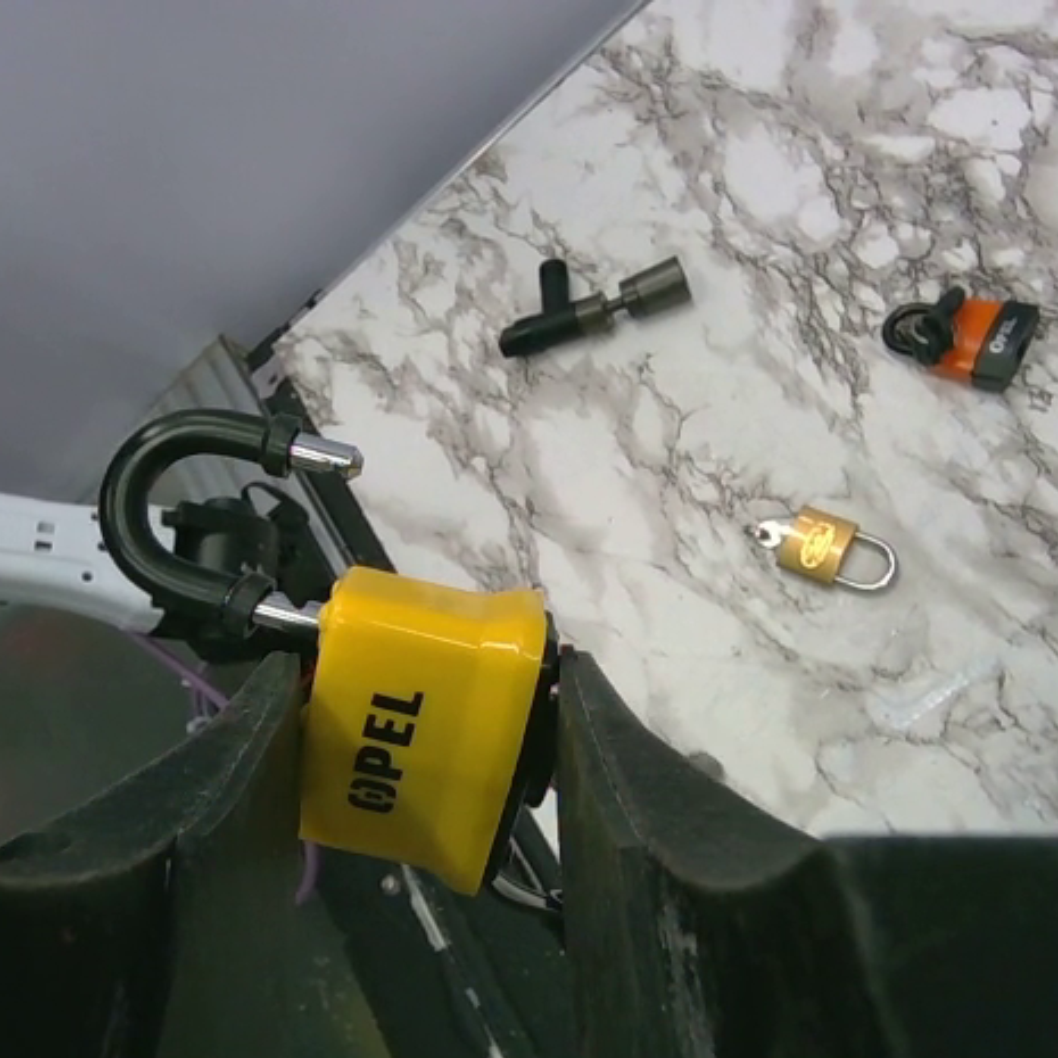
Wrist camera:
| the brass padlock @ x=813, y=544 measured length | 3.0 in |
| the brass padlock @ x=813, y=544 measured width | 1.4 in |
| the yellow padlock @ x=428, y=670 distance from lens | 5.3 in |
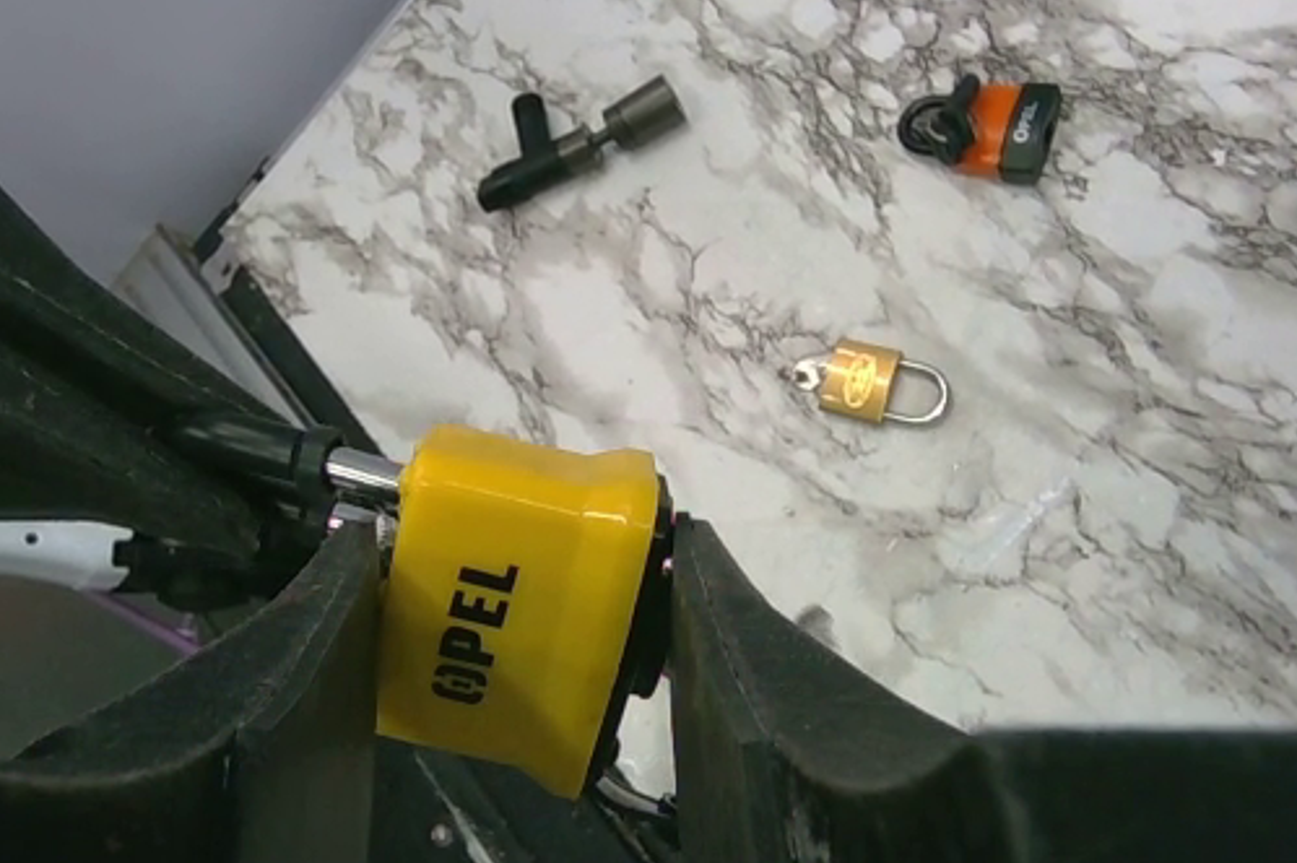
| the brass padlock distance from lens | 19.1 in |
